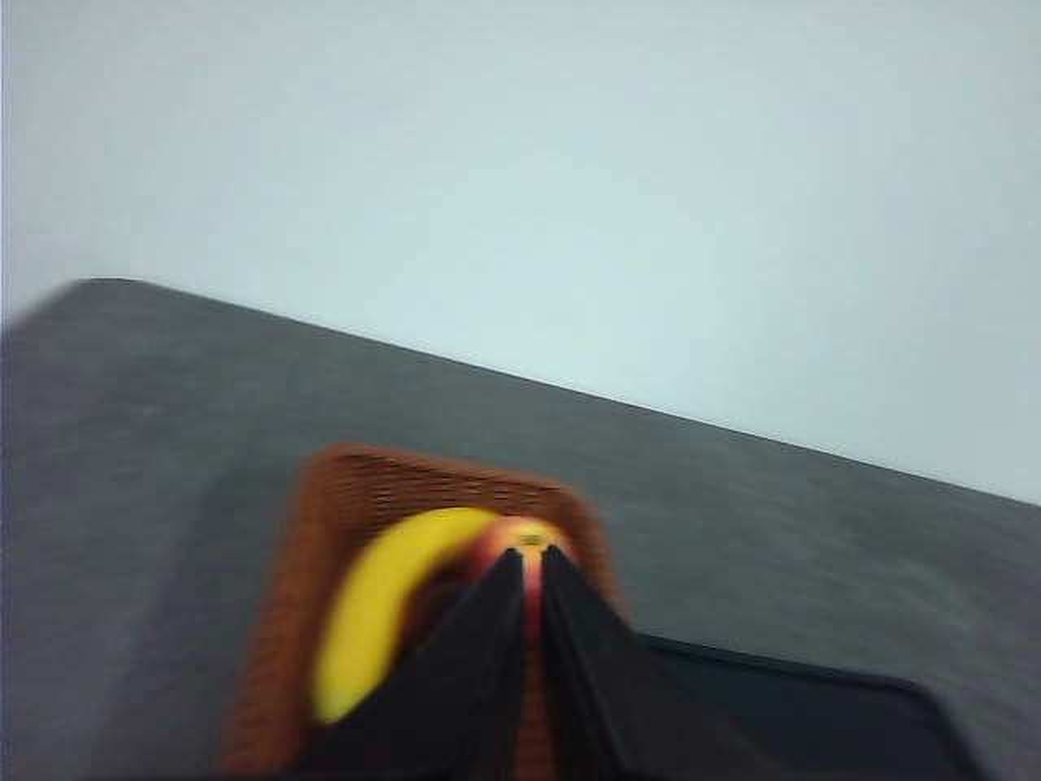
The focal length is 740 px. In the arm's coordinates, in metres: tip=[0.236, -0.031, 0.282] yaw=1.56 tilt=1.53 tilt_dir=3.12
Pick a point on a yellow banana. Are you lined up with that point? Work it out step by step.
Yellow banana: pixel (420, 544)
Spot straight below the gripper: below the picture
Error right in the picture: about -0.012 m
Error up in the picture: about 0.269 m
Picture right, in the arm's axes = (cos(yaw), sin(yaw)) = (cos(1.56), sin(1.56)) = (0.011, 1.000)
Picture up, in the arm's axes = (-sin(yaw), cos(yaw)) = (-1.000, 0.011)
Move = error right * picture right + error up * picture up = -0.012 * (0.011, 1.000) + 0.269 * (-1.000, 0.011) = (-0.269, -0.009) m
Target = tip + move = (0.236, -0.031) + (-0.269, -0.009) = (-0.033, -0.040) m
Distance to move = sqrt((-0.269)^2 + (-0.009)^2) = 0.269 m
Lined up (within 0.02 m)? 0.269 >= 0.02, so no
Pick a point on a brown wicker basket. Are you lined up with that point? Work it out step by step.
Brown wicker basket: pixel (360, 488)
Spot straight below the gripper: below the picture
Error right in the picture: about -0.058 m
Error up in the picture: about 0.320 m
Picture right, in the arm's axes = (cos(yaw), sin(yaw)) = (cos(1.56), sin(1.56)) = (0.011, 1.000)
Picture up, in the arm's axes = (-sin(yaw), cos(yaw)) = (-1.000, 0.011)
Move = error right * picture right + error up * picture up = -0.058 * (0.011, 1.000) + 0.320 * (-1.000, 0.011) = (-0.321, -0.054) m
Target = tip + move = (0.236, -0.031) + (-0.321, -0.054) = (-0.085, -0.085) m
Distance to move = sqrt((-0.321)^2 + (-0.054)^2) = 0.326 m
Lined up (within 0.02 m)? 0.326 >= 0.02, so no
